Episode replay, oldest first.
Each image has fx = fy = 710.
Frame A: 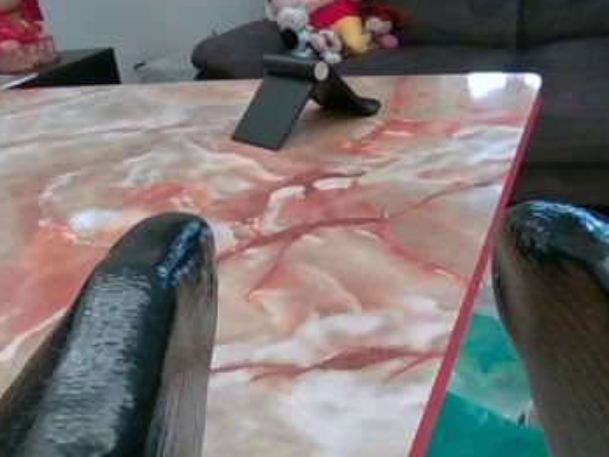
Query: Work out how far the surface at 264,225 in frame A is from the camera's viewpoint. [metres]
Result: Looks like 0.455 m.
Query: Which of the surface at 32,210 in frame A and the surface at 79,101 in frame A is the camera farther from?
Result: That would be the surface at 79,101 in frame A.
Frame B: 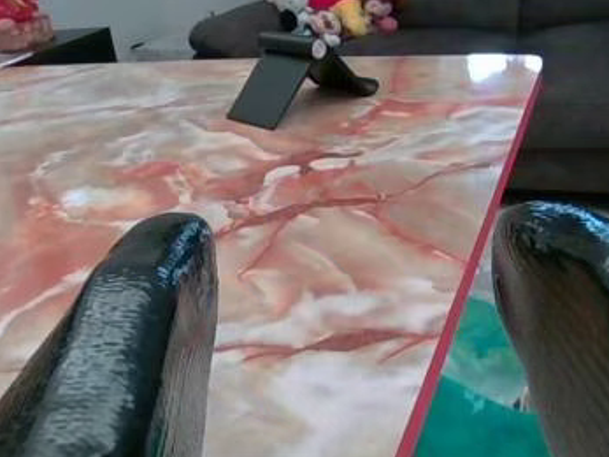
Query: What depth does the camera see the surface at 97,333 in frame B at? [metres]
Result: Depth: 0.063 m.
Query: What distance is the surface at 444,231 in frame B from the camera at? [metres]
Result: The depth is 0.391 m.
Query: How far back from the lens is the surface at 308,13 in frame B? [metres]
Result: It's roughly 2.097 m from the lens.
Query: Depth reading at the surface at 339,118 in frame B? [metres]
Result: Around 0.590 m.
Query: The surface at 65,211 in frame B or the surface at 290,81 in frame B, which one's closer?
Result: The surface at 65,211 in frame B.
